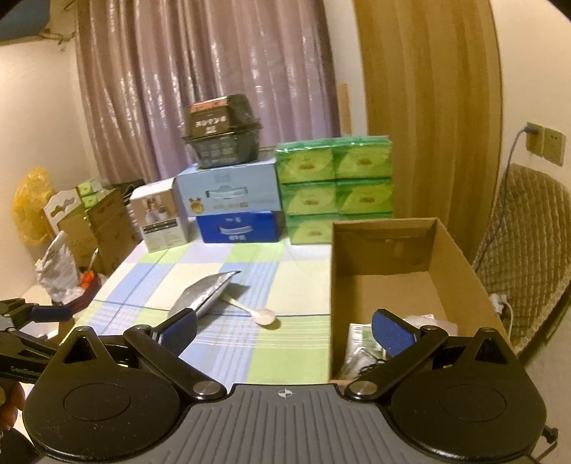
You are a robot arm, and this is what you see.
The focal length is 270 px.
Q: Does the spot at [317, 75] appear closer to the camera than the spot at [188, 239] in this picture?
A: No
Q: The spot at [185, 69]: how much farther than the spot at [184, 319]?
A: 1.16m
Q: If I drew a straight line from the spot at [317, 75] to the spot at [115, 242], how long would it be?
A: 1.47m
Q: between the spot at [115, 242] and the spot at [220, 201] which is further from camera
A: The spot at [115, 242]
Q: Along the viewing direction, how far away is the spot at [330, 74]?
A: 1.25m
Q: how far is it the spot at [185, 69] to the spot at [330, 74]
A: 0.86m
